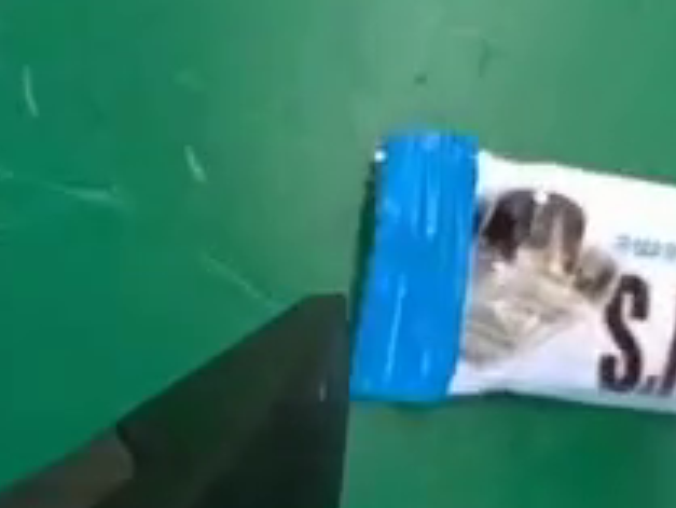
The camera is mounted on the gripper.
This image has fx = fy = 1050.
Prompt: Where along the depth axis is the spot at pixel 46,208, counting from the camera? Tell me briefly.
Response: Approximately 5.0 inches.

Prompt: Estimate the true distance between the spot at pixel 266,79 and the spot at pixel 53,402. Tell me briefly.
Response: About 1.8 inches apart.

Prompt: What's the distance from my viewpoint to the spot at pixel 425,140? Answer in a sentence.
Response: It's 5.0 inches away.

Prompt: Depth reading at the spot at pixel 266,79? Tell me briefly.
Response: 5.1 inches.

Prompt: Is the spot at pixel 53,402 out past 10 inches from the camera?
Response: No.

